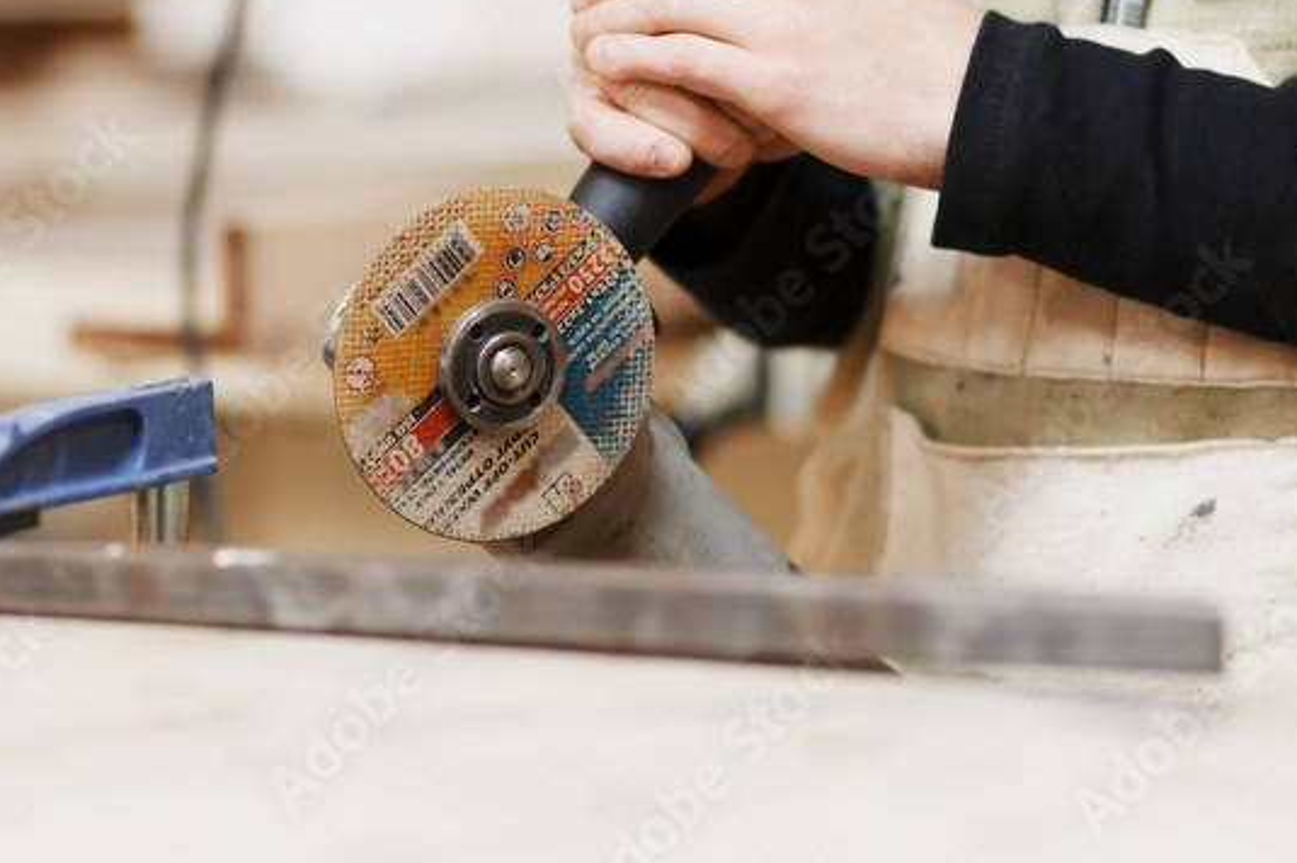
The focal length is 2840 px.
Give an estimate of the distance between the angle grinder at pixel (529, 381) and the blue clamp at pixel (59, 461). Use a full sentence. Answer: As the crow flies, the angle grinder at pixel (529, 381) to the blue clamp at pixel (59, 461) is 17.7 cm.
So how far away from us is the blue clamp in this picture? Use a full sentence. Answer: The range from the camera to the blue clamp is 105.4 cm.
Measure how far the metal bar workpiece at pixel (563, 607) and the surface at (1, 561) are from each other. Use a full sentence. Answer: The real-world distance between the metal bar workpiece at pixel (563, 607) and the surface at (1, 561) is approximately 20.7 cm.
